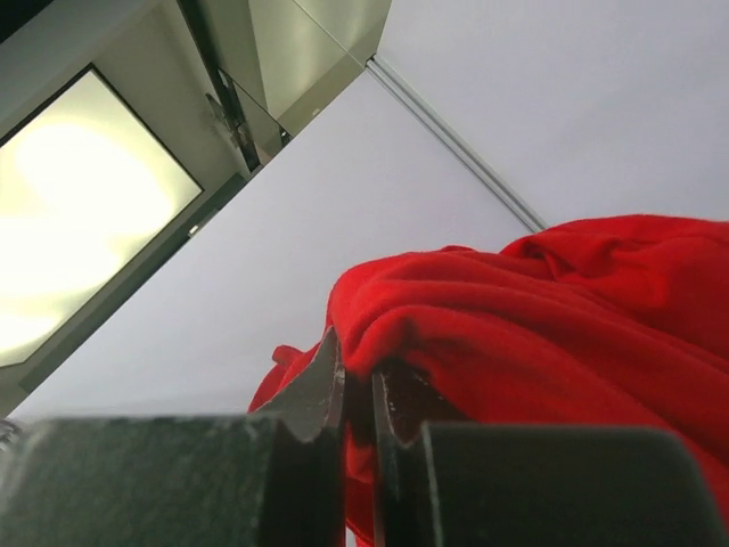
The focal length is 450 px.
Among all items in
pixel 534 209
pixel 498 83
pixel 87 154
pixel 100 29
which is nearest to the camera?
pixel 498 83

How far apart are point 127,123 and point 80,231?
677 millimetres

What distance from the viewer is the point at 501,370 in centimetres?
11.7

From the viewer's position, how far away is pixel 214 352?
2.772 feet

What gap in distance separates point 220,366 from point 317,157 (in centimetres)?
46.7

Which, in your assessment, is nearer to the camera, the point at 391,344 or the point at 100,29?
the point at 391,344

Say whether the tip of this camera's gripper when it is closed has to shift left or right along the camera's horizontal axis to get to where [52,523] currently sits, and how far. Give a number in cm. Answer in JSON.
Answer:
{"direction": "left", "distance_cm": 1.9}

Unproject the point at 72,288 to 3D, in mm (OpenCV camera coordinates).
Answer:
(-1792, 56, 2688)

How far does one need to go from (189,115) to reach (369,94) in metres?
2.223

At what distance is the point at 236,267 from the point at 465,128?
1.802 ft

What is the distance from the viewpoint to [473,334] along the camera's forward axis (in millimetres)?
114

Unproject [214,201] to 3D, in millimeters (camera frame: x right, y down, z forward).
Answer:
(-1188, -617, 3486)

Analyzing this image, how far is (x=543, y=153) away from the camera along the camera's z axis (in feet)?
2.656

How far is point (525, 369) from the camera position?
0.115 metres

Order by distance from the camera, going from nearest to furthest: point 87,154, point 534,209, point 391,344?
point 391,344, point 534,209, point 87,154

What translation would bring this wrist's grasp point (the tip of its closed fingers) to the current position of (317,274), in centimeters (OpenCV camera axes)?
(-9.6, -2.9, 74.7)

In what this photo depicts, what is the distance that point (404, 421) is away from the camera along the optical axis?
7.2 cm

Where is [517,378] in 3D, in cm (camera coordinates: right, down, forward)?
(4.0, 2.6, 11.7)

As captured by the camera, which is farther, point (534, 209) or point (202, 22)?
point (202, 22)

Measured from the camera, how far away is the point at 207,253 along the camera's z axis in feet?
2.858

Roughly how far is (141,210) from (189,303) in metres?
2.283

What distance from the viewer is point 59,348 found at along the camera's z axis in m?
2.863

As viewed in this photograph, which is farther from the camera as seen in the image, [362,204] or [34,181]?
[34,181]

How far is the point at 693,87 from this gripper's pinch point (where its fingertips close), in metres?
0.631

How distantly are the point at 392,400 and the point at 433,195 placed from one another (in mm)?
914

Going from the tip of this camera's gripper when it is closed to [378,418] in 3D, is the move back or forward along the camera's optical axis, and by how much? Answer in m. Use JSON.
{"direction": "back", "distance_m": 0.074}

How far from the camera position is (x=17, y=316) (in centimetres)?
246.2
